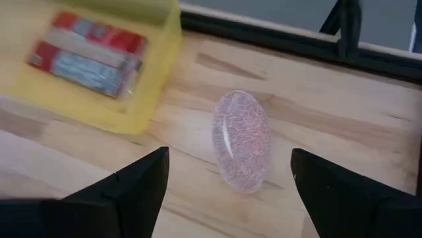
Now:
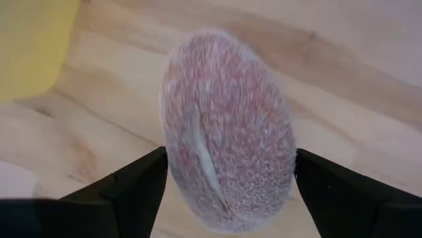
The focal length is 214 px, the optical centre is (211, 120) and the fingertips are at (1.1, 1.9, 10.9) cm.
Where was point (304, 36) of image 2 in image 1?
[269, 95]
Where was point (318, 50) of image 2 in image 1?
[277, 102]
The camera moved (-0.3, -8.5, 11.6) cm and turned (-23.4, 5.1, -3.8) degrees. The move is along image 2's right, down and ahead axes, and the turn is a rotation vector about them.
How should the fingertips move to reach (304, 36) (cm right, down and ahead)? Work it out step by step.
Same point in image 1: (269, 95)
Lens distortion: small
With the camera's turn undone = (269, 95) rotated by (23.4, -5.1, 3.8) degrees = (260, 2)
Disparity in x = 260 - 304 = -44 px
Pixels from centre = 260 - 211 = 49 px
Depth = (focal length × move right - pixels from centre × move ahead) / disparity = (214 × (-0.3) - 49 × 11.6) / (-44) = (-64.2 - 568.4) / (-44) = -632.6 / (-44) = 14.4 cm
Right of the camera = (x - centre x) × depth / focal length = (304 - 211) × 14.4 / 214 = 6.3 cm
Down from the camera = (y - centre y) × depth / focal length = (36 - 120) × 14.4 / 214 = -5.7 cm
Offset = (right, down, depth) - fingertips = (6.3, -5.7, 14.4) - (1.1, 1.9, 10.9) = (5.2, -7.6, 3.5) cm
Between the fingers? no
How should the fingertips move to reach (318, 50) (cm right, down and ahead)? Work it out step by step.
Same point in image 1: (277, 102)
Lens distortion: small
With the camera's turn undone = (277, 102) rotated by (23.4, -5.1, 3.8) degrees = (267, 12)
Disparity in x = 267 - 318 = -51 px
Pixels from centre = 267 - 211 = 56 px
Depth = (focal length × move right - pixels from centre × move ahead) / disparity = (214 × (-0.3) - 56 × 11.6) / (-51) = (-64.2 - 649.6) / (-51) = -713.8 / (-51) = 14.0 cm
Right of the camera = (x - centre x) × depth / focal length = (318 - 211) × 14.0 / 214 = 7.0 cm
Down from the camera = (y - centre y) × depth / focal length = (50 - 120) × 14.0 / 214 = -4.6 cm
Offset = (right, down, depth) - fingertips = (7.0, -4.6, 14.0) - (1.1, 1.9, 10.9) = (5.9, -6.5, 3.1) cm
Between the fingers? no
